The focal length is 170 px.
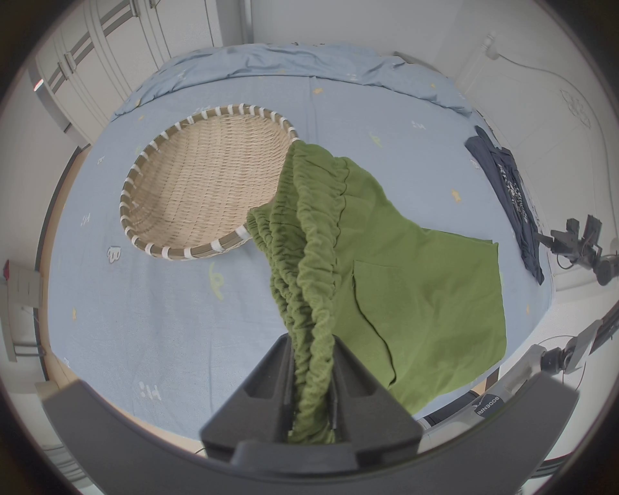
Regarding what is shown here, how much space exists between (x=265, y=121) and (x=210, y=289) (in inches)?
10.76

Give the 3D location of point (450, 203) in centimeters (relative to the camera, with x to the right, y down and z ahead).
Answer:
(31.1, -9.9, 29.3)

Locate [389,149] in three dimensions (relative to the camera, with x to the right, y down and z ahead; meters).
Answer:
(0.177, -0.218, 0.315)

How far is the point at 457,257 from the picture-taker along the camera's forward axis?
236 millimetres

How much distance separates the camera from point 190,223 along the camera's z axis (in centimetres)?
22.0

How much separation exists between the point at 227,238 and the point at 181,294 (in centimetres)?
14.4

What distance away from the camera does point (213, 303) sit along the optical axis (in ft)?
0.672

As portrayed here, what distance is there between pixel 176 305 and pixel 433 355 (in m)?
0.397

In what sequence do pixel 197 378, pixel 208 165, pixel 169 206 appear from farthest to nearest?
pixel 208 165 → pixel 169 206 → pixel 197 378

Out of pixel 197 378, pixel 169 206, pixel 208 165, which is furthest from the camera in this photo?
pixel 208 165

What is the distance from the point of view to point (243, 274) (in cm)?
21.9

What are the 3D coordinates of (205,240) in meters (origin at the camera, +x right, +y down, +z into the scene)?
(-0.149, -0.010, 0.216)

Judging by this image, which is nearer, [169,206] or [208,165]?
[169,206]

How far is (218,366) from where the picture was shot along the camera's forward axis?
0.181 metres

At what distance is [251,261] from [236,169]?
166mm

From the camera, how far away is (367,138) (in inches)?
12.49

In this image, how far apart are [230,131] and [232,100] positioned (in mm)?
213

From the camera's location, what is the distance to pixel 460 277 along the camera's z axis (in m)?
0.229

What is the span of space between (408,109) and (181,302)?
2.453ft

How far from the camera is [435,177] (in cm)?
30.9

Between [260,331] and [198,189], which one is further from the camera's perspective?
[198,189]

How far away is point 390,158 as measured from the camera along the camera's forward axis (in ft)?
1.003
